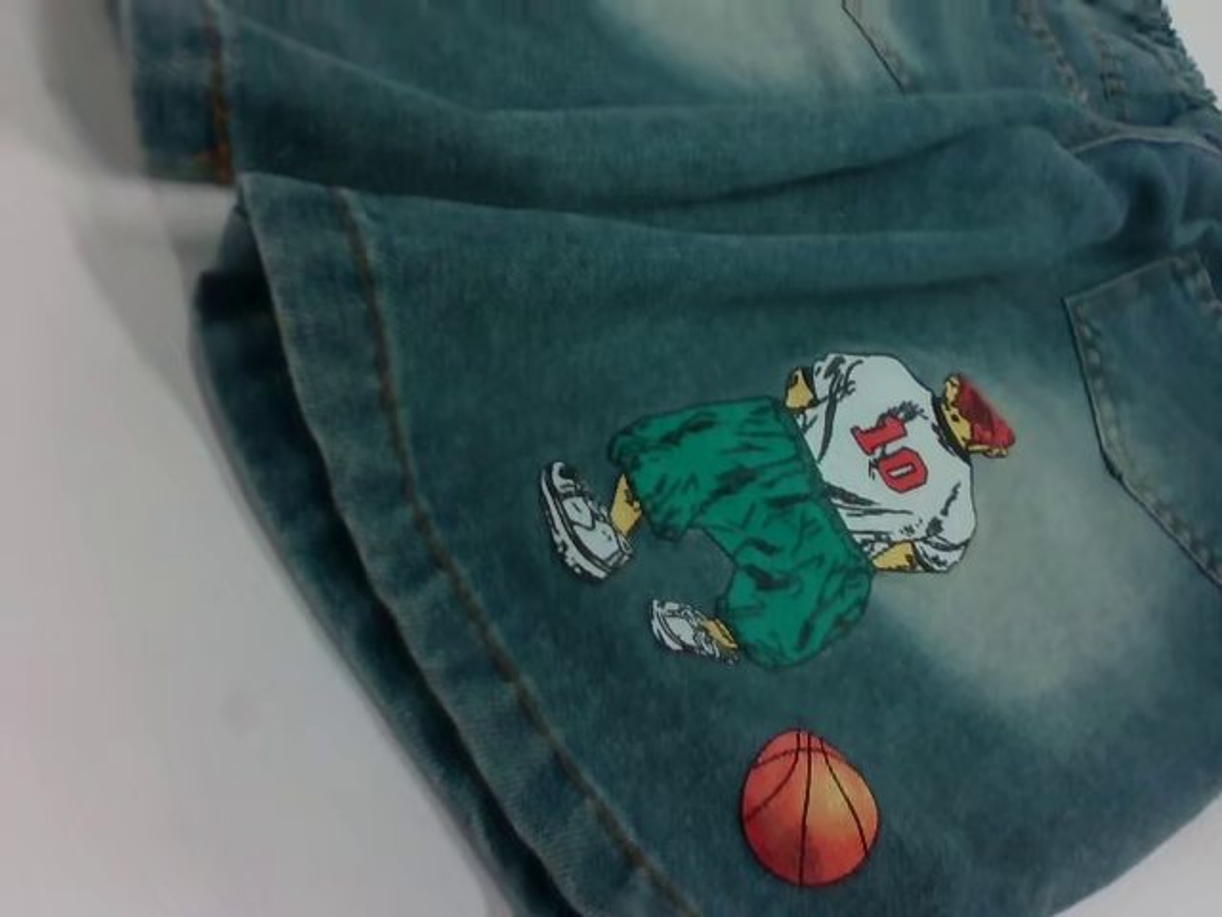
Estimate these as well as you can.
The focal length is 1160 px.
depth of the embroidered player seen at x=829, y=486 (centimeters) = 26.5
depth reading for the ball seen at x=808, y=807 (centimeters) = 21.6
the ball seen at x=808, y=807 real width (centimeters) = 2.7
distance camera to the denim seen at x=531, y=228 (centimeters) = 21.5
